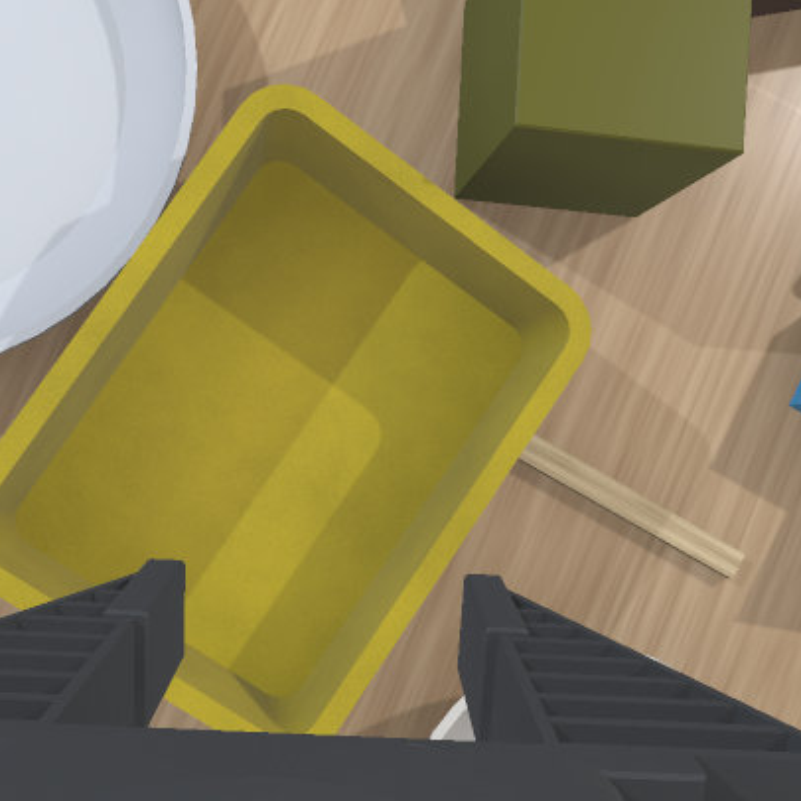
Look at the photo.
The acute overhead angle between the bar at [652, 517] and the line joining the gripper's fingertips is 26°.
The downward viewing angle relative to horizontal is 79°.
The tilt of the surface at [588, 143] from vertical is 2°.
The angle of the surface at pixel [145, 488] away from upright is 90°.
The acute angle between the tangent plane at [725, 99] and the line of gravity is 90°.
